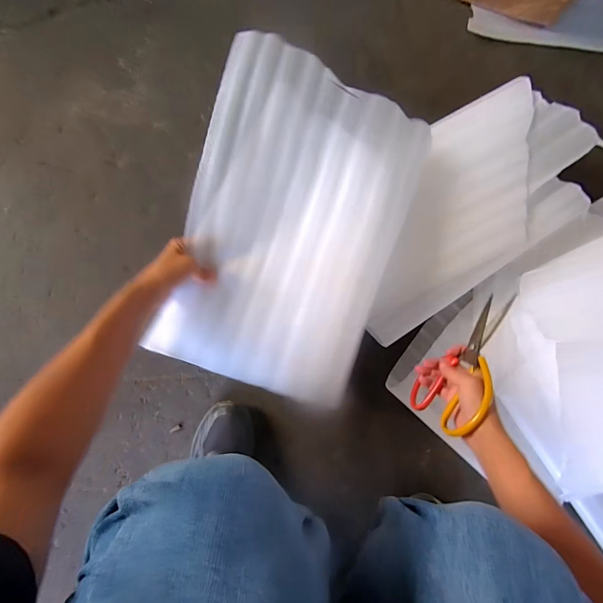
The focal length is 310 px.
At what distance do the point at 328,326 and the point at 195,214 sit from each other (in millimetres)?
222

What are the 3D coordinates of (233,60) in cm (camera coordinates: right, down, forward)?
(-8.0, -28.6, 37.1)

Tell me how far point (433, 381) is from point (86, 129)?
0.73m

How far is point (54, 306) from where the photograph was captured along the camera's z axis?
552mm

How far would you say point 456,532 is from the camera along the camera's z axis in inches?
7.94

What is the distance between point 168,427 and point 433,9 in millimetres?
903

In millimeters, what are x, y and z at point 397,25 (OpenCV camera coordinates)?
(182, -523, 594)

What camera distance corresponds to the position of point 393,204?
0.42m

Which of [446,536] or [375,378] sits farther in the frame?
[375,378]

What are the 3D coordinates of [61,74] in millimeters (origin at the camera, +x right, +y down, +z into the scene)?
(-451, -426, 589)

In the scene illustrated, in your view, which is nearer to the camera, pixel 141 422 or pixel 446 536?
pixel 446 536

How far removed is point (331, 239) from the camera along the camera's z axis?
41.3 cm

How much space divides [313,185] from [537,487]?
1.354 ft

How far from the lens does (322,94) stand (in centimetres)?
39.6

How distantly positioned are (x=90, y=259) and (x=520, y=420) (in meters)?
0.78

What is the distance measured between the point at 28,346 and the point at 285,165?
0.54 m

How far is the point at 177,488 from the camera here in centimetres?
17.1

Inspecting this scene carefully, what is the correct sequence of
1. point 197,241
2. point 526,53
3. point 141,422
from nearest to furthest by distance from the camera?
point 197,241
point 141,422
point 526,53

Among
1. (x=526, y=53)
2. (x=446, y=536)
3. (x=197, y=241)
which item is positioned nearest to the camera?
(x=446, y=536)

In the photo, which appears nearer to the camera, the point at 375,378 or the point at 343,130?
the point at 343,130

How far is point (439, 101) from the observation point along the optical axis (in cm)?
61.2

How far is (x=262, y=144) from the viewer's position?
15.44 inches

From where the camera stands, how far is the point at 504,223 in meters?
0.48
